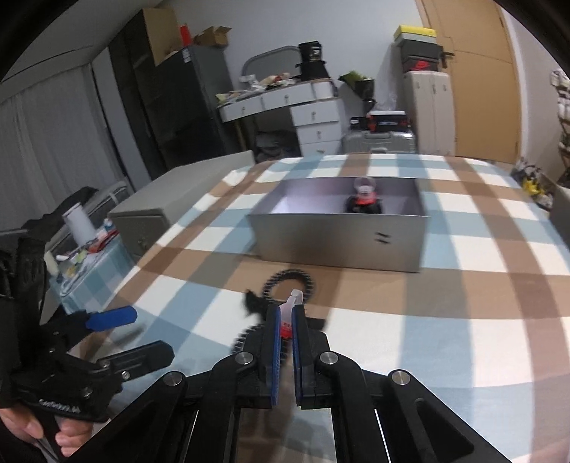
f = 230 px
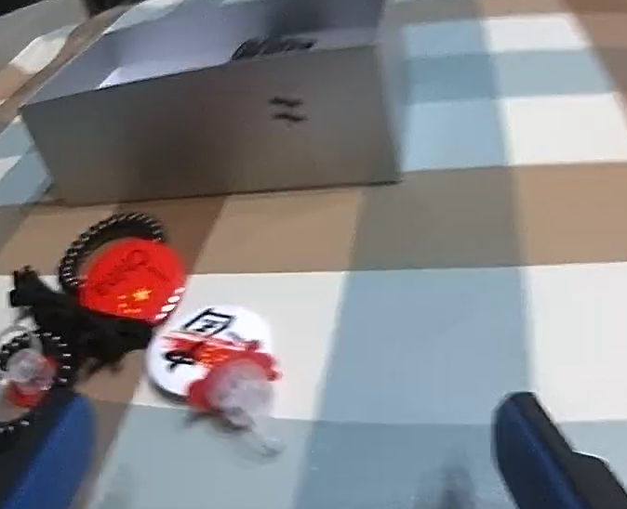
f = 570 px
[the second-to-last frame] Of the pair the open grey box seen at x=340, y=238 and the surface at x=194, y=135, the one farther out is the surface at x=194, y=135.
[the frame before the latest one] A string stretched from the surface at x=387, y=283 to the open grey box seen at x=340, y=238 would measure 6.3 cm.
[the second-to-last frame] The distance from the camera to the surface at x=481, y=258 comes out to 19.0 cm.
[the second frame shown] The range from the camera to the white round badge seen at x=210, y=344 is 18.9 cm.
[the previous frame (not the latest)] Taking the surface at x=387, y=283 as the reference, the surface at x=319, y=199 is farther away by 10.8 cm.
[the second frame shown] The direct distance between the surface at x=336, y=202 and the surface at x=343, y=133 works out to 3.0 cm.
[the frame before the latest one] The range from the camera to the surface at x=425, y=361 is 12.9 cm.
